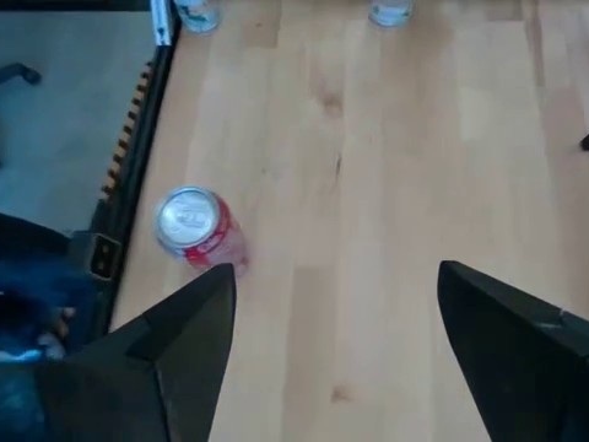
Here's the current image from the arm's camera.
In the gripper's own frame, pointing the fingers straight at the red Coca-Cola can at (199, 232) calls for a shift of 91 millimeters left and 66 millimeters down.
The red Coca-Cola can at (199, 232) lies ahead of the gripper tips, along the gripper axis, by 203 millimeters.
